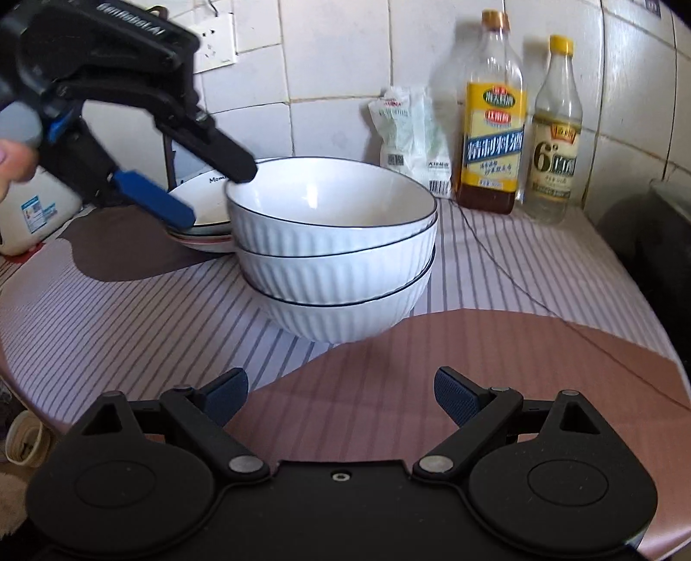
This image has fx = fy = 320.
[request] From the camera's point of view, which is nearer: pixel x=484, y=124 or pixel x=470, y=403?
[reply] pixel x=470, y=403
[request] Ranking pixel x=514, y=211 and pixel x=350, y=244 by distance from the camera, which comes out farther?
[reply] pixel x=514, y=211
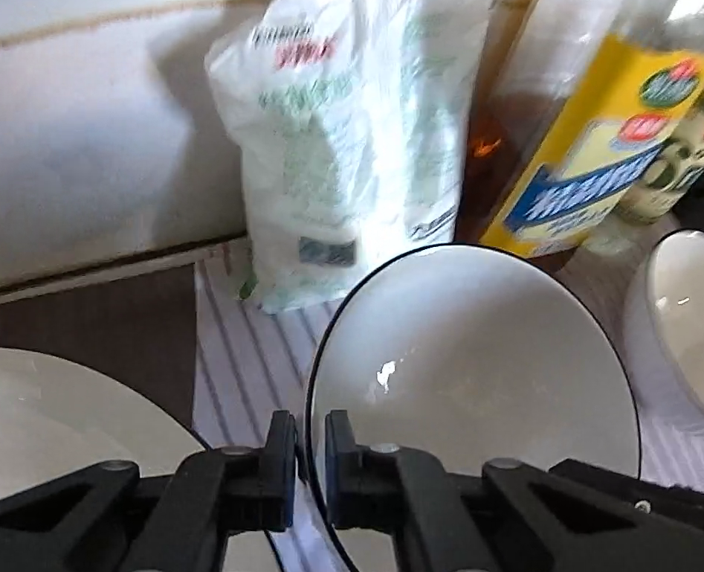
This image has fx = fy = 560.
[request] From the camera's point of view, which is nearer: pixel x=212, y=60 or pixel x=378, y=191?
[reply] pixel x=212, y=60
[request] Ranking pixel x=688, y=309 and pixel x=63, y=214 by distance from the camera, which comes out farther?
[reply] pixel x=688, y=309
